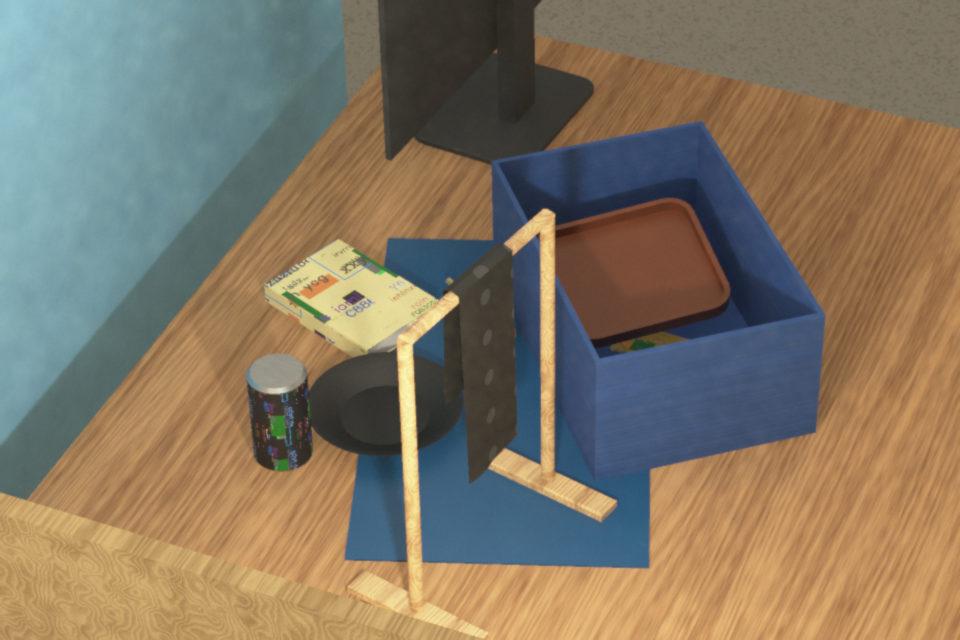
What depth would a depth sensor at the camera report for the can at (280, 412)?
2.87 m
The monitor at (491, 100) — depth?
3.46 m
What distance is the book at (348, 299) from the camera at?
3.11 m
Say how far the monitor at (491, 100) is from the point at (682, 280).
0.53 m
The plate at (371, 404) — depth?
3.00 m
